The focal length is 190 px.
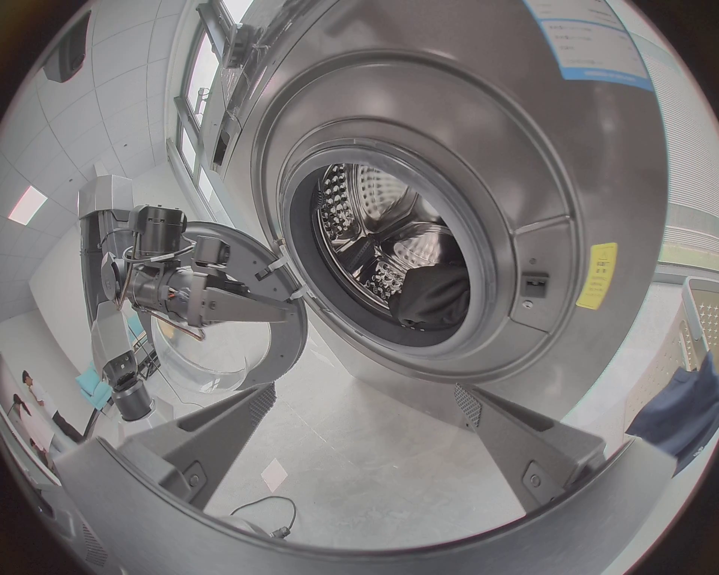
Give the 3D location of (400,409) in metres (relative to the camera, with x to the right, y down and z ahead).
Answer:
(0.109, 0.332, 0.467)

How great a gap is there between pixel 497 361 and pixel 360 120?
0.282 meters

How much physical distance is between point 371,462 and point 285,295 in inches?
17.36

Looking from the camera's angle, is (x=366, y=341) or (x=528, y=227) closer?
(x=528, y=227)

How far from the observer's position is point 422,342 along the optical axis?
0.967ft

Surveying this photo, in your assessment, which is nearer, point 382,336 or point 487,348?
point 487,348

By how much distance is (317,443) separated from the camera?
442mm

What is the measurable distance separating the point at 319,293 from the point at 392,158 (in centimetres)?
29.4

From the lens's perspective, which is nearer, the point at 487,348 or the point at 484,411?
the point at 484,411

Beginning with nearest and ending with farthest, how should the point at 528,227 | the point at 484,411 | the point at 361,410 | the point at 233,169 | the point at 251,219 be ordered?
the point at 484,411 < the point at 528,227 < the point at 233,169 < the point at 251,219 < the point at 361,410

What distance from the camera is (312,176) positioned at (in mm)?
212

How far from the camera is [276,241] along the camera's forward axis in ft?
1.171

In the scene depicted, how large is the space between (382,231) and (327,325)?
306 mm

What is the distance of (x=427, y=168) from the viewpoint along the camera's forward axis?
122 mm

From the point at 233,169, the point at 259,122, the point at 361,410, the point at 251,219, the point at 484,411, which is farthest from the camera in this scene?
the point at 361,410

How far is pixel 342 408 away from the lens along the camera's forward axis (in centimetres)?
52.0

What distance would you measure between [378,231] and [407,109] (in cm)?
46.4

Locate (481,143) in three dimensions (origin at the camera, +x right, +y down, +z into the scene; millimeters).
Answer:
(73, -87, 89)

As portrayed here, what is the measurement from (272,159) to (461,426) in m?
0.629

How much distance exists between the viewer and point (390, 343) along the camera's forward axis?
33.8cm

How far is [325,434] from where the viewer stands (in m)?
0.459

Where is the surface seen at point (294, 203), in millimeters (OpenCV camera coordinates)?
(-92, -118, 255)

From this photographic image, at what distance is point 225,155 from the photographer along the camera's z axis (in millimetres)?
257
